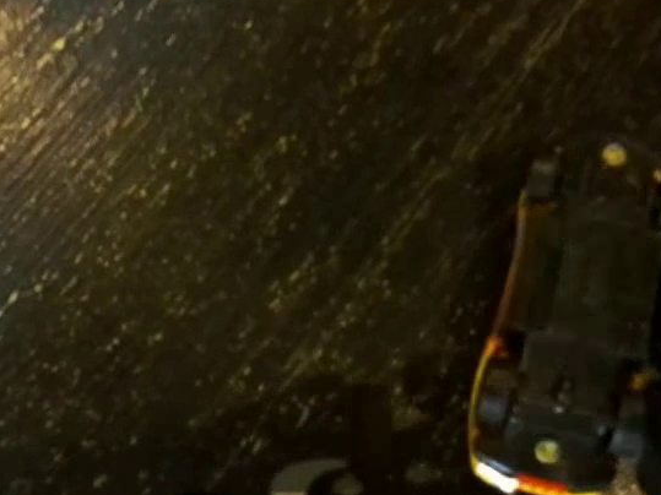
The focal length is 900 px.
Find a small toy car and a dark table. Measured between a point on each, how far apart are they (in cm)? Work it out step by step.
Small toy car: at (580, 315), depth ≈ 17.0 cm
Dark table: at (57, 254), depth ≈ 16.9 cm
Offset across the image ≈ 9.9 cm
Depth offset = 17.0 - 16.9 = 0.1 cm
Total distance = sqrt(offset across the image^2 + depth offset^2) = sqrt(9.9^2 + 0.1^2) = 9.9 cm
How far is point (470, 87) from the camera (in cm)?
18.8
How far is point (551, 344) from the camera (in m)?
0.169
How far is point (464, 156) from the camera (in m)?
0.186
